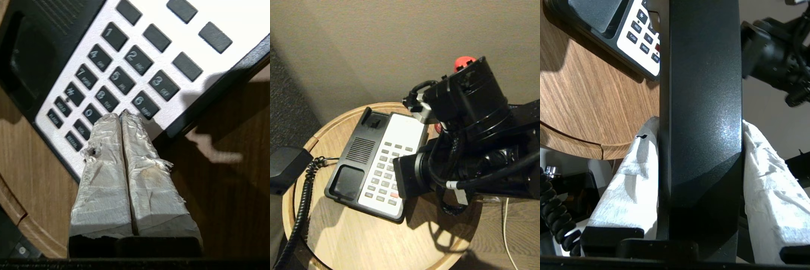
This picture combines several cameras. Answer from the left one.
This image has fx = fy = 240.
Between the grey keys located at 121,79 and the point at 48,109, how much farther out is the latter? Answer: 3.2 centimeters
What's the camera depth reading for the point at 78,213? Answer: 7.2 centimeters
What's the depth to the point at 76,45? Answer: 15.7 centimeters
Estimate the distance that separates the grey keys located at 121,79 and the point at 48,109. Answer: 6.8 centimeters
Give me the range from the camera to the point at 267,183. Answer: 17.2 centimeters
